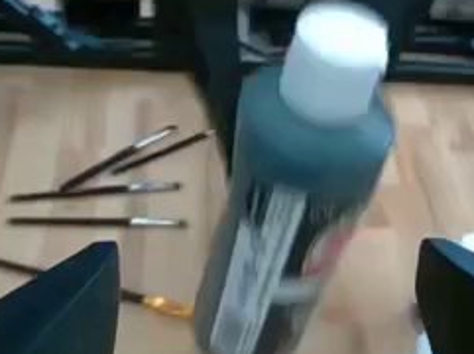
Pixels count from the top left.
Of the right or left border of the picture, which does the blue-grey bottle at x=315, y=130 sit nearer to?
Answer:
Right.
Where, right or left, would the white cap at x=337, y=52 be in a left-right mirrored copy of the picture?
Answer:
Left.
